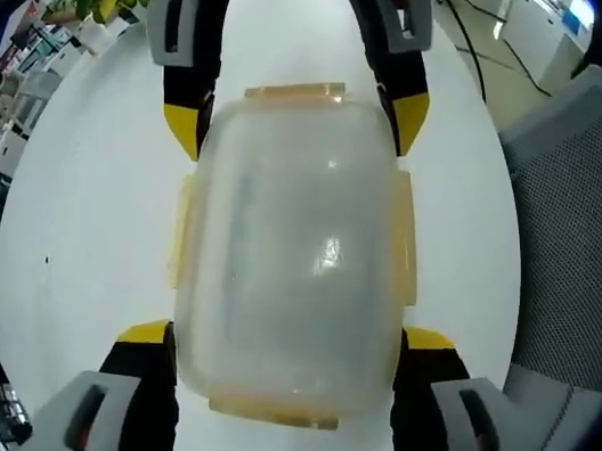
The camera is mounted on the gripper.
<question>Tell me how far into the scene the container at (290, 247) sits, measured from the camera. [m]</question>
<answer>0.140</answer>
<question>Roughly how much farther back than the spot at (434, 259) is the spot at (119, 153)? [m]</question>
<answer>0.071</answer>
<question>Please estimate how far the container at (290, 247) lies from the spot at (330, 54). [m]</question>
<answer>0.237</answer>
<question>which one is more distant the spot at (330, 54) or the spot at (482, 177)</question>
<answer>spot at (330, 54)</answer>
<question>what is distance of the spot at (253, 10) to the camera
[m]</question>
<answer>0.291</answer>
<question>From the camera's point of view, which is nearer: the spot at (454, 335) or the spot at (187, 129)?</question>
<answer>spot at (187, 129)</answer>
